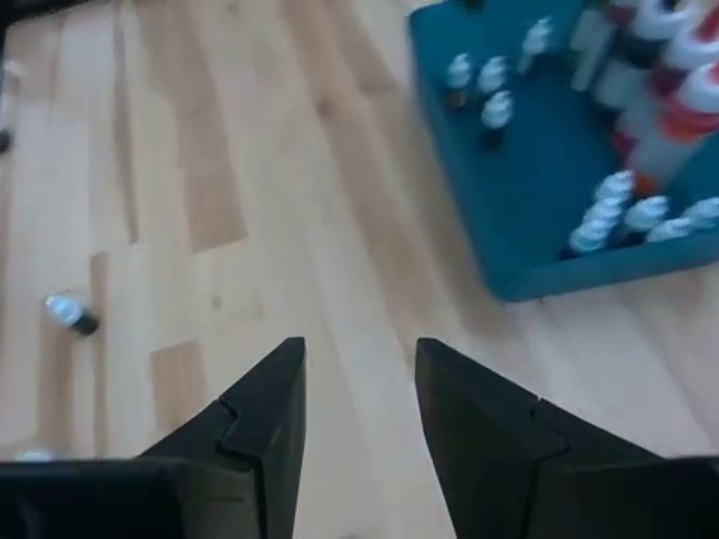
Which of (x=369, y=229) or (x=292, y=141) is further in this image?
(x=292, y=141)

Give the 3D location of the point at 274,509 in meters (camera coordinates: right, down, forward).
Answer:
(-0.012, 0.034, 0.067)

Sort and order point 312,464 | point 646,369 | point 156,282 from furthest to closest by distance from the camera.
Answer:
1. point 156,282
2. point 646,369
3. point 312,464

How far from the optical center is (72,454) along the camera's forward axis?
31.7 centimetres

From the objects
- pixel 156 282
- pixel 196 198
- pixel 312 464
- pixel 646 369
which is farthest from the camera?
pixel 196 198

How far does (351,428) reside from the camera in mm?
318

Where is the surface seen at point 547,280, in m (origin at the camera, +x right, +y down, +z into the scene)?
(0.115, 0.007, 0.311)

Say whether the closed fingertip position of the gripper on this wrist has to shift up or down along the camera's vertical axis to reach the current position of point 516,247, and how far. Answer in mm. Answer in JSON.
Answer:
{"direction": "up", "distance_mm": 36}

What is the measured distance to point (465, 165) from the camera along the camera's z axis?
13.72 inches

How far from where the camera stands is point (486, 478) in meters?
0.074

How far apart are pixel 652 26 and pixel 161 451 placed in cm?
40.5

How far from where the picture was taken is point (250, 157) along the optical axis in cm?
43.3

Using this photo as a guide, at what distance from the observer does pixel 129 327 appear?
36.0cm

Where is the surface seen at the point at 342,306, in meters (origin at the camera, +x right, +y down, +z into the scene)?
(-0.014, 0.027, 0.359)

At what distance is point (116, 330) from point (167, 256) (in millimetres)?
71

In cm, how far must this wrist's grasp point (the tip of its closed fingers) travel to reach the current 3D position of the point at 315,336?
24.4

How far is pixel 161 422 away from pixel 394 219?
0.760 feet

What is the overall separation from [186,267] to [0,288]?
165 millimetres

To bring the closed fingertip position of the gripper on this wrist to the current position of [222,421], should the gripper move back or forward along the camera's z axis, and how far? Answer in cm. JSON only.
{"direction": "back", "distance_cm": 4.3}

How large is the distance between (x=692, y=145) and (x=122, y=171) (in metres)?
0.450

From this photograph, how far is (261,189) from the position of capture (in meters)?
0.415

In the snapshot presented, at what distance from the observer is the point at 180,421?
32.4 centimetres

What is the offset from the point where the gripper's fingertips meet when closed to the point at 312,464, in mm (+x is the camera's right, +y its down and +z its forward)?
(-31, 106, 199)

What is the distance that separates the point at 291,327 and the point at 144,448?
0.130m

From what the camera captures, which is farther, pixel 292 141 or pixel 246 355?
pixel 292 141

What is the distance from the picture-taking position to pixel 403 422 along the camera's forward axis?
31.9 centimetres

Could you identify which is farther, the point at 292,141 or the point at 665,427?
the point at 292,141
